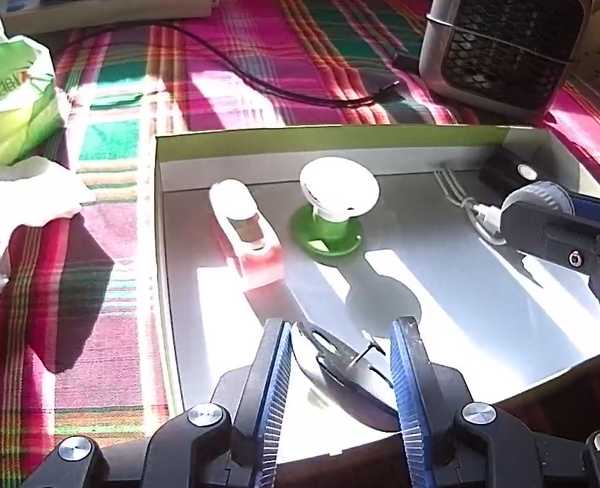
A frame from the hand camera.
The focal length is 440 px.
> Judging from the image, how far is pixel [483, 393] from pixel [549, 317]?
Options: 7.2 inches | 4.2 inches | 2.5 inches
2.5 inches
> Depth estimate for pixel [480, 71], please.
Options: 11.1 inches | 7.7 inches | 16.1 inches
11.1 inches
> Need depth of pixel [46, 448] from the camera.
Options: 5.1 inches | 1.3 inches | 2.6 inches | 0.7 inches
5.1 inches
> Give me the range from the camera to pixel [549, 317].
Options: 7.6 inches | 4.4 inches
7.6 inches
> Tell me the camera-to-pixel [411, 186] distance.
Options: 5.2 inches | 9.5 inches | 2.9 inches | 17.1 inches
9.5 inches
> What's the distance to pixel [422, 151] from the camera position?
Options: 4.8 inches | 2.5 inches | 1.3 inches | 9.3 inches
9.3 inches
